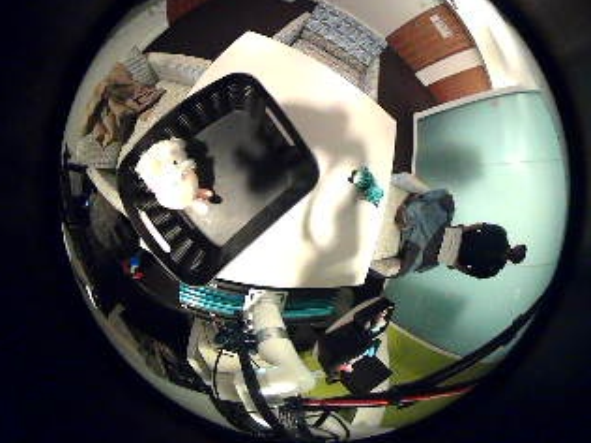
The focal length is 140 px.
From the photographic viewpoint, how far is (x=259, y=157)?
0.34 m

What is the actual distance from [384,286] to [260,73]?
106.97 inches

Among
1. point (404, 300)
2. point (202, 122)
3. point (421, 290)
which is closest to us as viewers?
point (202, 122)

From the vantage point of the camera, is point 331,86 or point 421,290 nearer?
point 331,86

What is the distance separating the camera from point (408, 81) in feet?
4.63

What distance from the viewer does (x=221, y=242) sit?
0.36 metres

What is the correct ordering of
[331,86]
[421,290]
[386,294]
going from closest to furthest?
[331,86]
[421,290]
[386,294]

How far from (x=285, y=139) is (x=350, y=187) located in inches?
11.36

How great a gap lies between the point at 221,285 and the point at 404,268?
3.978ft

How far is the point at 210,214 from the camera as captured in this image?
1.100 ft

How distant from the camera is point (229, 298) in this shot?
445 millimetres

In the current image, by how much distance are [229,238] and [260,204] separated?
124 millimetres

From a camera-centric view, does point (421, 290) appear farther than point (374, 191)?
Yes

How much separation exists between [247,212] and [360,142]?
1.485 ft

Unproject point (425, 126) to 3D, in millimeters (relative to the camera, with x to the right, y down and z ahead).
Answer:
(2254, -1513, 1374)

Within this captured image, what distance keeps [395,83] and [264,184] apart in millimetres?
3227

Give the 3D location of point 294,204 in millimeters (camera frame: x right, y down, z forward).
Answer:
(-2, -30, 253)

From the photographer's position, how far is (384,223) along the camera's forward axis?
96.9cm

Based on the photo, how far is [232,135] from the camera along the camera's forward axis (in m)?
0.30

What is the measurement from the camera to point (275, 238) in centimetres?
40.4

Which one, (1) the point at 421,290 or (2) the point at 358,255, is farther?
(1) the point at 421,290

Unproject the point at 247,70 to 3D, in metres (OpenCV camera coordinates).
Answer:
(-0.171, -0.444, 0.255)

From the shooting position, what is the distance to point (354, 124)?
1.321 ft
